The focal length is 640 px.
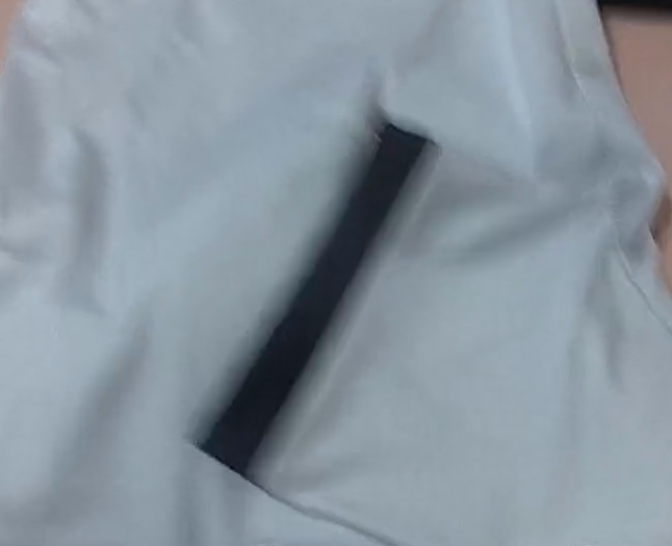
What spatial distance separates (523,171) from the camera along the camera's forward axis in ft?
0.67

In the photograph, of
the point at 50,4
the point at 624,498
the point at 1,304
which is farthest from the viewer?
the point at 50,4

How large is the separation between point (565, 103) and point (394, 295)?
9.7 centimetres

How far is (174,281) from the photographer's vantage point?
0.21 m

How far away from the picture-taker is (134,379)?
0.639 ft

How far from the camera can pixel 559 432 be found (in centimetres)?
15.6

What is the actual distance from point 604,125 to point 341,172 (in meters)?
0.09

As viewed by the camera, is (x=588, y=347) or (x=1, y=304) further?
(x=1, y=304)

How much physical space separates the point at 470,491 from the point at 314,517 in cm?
4.2

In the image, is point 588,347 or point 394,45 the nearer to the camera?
point 588,347

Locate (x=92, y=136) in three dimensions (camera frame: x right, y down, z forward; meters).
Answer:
(-0.117, -0.068, 0.290)

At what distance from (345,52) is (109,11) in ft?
0.64

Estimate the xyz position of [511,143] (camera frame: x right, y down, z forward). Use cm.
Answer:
(5.8, -4.6, 21.2)

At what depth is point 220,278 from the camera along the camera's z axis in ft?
0.69

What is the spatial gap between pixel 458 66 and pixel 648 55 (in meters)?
0.09

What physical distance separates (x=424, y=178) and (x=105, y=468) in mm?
136

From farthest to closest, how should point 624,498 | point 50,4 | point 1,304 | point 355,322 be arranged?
point 50,4 → point 1,304 → point 355,322 → point 624,498

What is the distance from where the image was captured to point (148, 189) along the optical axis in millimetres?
251

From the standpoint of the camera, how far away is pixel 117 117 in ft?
0.96

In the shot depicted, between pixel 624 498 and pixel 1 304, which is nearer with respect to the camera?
pixel 624 498

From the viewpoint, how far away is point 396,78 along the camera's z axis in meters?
0.25

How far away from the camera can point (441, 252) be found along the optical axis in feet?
0.64

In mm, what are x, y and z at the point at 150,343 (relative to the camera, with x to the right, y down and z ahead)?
(-60, 21, 200)
